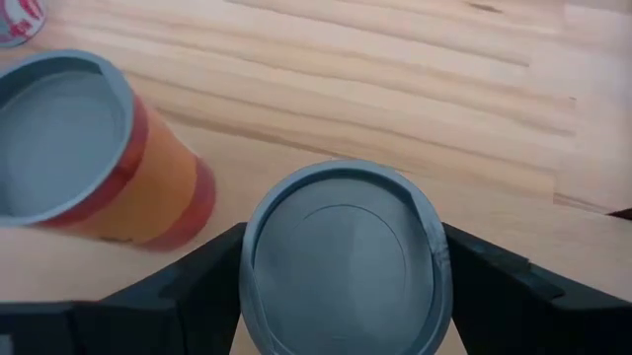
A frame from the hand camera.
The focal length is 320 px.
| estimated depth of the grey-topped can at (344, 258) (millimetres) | 95 |
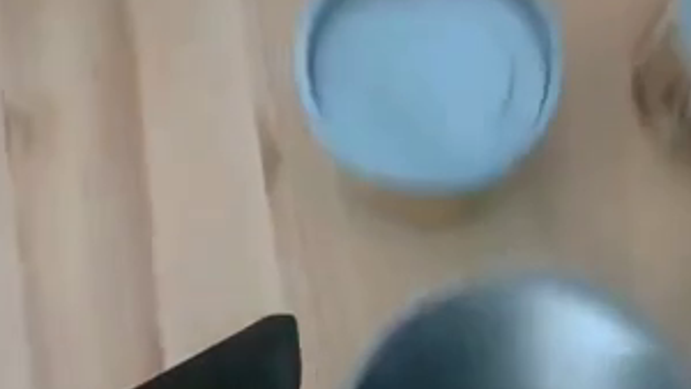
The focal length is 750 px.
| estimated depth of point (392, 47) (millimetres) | 183 |
